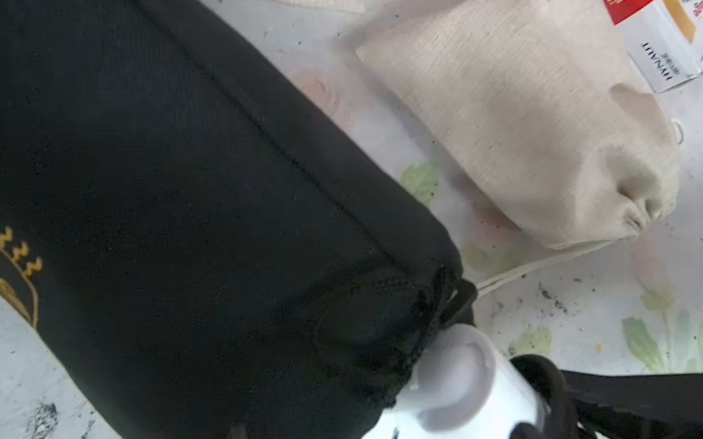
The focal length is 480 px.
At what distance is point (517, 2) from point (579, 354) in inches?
9.51

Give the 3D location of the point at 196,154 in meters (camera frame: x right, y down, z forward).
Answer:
(-0.043, -0.018, 0.139)

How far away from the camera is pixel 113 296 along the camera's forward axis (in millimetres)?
150

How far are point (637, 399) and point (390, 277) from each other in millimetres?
117

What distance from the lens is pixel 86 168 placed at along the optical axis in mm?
143

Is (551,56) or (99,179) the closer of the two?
(99,179)

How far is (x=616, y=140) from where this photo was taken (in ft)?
0.912

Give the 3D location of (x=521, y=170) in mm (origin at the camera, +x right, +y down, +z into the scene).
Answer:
(108, -29, 298)

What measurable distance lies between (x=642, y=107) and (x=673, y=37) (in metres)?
0.146

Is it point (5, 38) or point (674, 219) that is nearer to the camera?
point (5, 38)

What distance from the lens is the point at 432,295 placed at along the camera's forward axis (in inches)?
5.81

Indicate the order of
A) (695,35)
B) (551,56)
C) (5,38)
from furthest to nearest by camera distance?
(695,35)
(551,56)
(5,38)

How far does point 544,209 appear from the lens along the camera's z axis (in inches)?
11.70

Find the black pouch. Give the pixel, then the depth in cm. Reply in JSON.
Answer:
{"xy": [45, 62], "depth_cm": 13.7}

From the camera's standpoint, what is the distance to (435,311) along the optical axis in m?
0.149

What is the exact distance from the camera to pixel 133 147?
14.0 cm

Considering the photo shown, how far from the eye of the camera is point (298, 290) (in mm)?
143

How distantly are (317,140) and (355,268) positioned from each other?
37 millimetres
